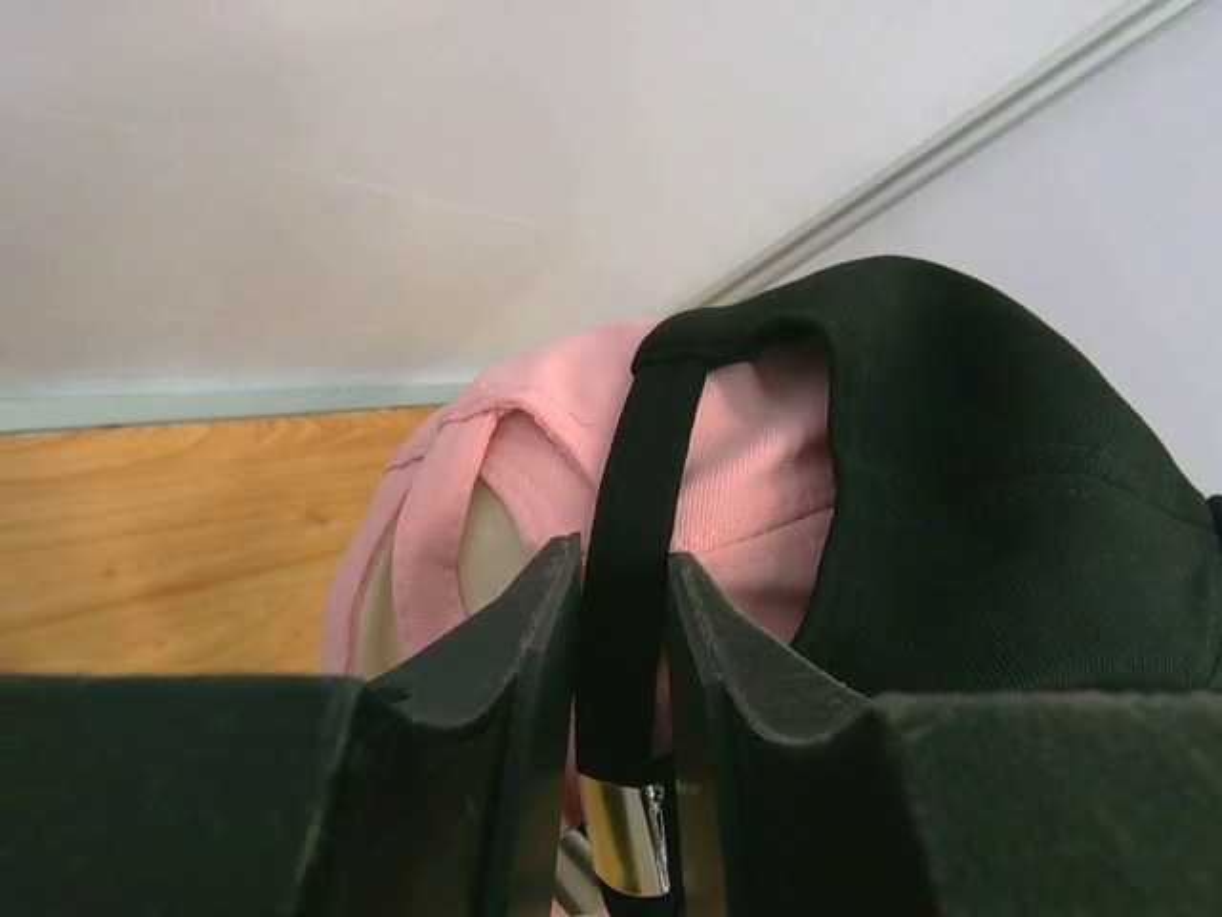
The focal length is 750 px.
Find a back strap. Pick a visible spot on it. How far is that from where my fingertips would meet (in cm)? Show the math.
Where the fingertips would meet: at (619, 558), depth ≈ 14.9 cm
Back strap: at (640, 461), depth ≈ 15.1 cm
Forward = object depth - fingertip depth = 15.1 - 14.9 = 0.2 cm
Right of the fingertips ≈ 0.4 cm
Down from the fingertips ≈ -1.9 cm
Total distance = √(forward² + right² + down²) = √(0.2² + 0.4² + (-1.9)²) = 2.0 cm
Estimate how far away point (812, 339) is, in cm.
16.5
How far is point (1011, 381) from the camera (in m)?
0.160
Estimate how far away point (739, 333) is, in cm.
16.6
